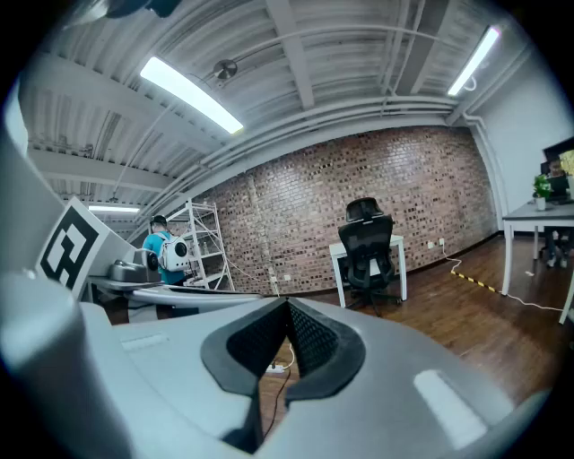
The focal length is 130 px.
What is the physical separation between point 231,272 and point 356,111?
3.312 meters

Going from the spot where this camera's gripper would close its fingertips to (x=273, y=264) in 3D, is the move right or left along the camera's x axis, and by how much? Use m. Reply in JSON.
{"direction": "left", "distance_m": 0.262}

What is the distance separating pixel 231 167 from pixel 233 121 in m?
1.237

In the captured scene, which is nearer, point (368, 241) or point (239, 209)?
point (368, 241)

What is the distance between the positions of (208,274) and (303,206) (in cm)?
235.5

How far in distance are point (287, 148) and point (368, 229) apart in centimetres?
179.2

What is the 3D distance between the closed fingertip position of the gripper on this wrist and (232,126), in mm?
1781

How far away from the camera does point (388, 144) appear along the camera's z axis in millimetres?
1617

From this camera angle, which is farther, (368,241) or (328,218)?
(328,218)

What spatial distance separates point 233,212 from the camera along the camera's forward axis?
2.325 metres

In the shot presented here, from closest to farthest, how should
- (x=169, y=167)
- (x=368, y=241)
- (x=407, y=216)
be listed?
(x=368, y=241), (x=407, y=216), (x=169, y=167)

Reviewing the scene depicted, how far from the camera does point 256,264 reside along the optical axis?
7.318 feet

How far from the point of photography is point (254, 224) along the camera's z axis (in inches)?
87.51

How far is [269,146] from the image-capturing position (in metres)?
2.095

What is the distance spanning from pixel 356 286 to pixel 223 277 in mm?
2293

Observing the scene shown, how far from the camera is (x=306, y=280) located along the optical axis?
2.031 m

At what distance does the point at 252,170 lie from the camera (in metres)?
2.206

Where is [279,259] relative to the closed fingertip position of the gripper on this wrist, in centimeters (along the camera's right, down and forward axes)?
(-15.7, 40.6, 202.3)

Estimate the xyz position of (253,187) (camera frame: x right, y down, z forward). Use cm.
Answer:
(-62.0, -74.0, 220.9)

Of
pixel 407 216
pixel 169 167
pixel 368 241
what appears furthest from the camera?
pixel 169 167

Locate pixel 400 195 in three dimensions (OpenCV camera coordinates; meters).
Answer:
(1.622, -0.515, 1.620)

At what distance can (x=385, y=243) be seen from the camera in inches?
43.96

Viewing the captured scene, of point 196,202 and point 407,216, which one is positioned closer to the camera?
point 407,216

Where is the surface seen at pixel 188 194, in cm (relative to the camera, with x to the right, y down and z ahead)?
(-232.7, -83.2, 264.3)

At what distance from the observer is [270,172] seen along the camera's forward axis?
2.124 m

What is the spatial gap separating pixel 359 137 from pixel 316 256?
6.564 feet

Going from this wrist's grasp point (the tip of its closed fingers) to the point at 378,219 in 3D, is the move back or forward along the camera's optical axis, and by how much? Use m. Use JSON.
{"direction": "forward", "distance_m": 0.951}
